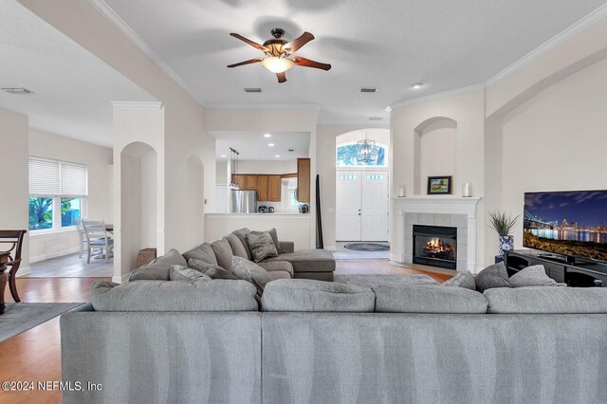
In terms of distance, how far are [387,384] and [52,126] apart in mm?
7352

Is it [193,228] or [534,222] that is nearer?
[534,222]

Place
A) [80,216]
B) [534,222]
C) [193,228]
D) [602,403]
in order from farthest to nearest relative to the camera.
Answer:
[80,216], [193,228], [534,222], [602,403]

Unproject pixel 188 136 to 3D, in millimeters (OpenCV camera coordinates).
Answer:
(-2045, -1170, 5133)

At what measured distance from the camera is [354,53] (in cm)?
378

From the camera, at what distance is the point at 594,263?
10.2 ft

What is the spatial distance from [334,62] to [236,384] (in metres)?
3.91

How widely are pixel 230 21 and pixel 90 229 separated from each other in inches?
202

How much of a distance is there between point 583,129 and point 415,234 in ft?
9.44

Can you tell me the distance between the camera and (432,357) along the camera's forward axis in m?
1.45

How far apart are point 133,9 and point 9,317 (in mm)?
3559

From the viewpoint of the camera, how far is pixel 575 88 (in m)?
3.66

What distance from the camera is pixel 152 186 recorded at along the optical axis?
196 inches

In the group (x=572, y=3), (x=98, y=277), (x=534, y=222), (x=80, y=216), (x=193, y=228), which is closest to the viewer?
(x=572, y=3)

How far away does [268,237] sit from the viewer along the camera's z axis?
4.24 meters

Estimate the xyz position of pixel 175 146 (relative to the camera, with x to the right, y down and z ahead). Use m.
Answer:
(-2.06, -0.90, 4.68)

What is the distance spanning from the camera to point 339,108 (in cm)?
608

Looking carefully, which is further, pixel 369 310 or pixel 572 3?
pixel 572 3

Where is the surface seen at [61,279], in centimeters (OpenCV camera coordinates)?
(-394, 126, 471)

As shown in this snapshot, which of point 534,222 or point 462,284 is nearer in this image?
point 462,284

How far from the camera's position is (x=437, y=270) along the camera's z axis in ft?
17.4

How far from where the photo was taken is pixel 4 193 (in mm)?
4770

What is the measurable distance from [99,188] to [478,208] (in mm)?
8879
